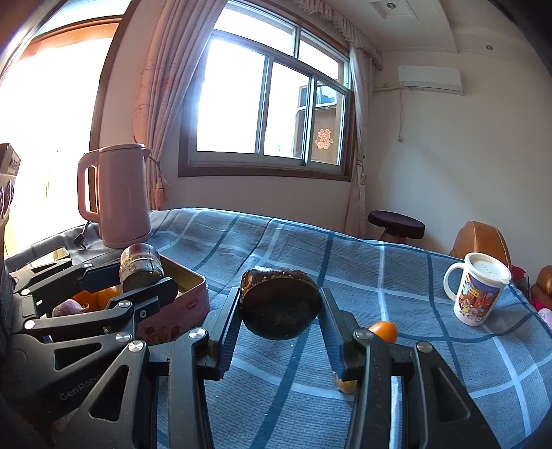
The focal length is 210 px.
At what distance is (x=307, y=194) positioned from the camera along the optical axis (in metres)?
1.859

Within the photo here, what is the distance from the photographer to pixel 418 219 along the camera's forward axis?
1.995 m

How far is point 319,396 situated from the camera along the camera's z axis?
148 millimetres

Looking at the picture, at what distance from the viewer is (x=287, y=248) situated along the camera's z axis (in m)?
0.391

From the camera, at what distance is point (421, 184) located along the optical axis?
1.891 metres

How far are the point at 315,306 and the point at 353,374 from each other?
46mm

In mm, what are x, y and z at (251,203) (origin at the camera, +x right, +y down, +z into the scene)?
(-193, -247, 1496)

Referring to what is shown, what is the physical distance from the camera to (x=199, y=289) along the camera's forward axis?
0.724ft

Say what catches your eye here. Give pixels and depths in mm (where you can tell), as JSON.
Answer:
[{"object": "small yellow fruit", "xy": [345, 385], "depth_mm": 146}, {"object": "lidded printed mug", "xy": [478, 294]}, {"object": "blue checked cloth", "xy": [397, 276], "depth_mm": 329}]

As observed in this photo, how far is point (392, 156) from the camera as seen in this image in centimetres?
207.9

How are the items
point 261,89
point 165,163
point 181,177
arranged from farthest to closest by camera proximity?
point 261,89
point 181,177
point 165,163

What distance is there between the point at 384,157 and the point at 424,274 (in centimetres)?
232.4

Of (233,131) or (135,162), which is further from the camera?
(233,131)

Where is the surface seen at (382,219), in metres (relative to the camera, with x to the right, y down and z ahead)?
(0.967, -0.171, 1.799)

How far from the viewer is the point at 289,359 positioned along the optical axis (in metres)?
0.191

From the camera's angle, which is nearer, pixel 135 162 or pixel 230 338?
pixel 230 338

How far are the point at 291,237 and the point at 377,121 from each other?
2.496m

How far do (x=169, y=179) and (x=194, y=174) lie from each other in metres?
0.158
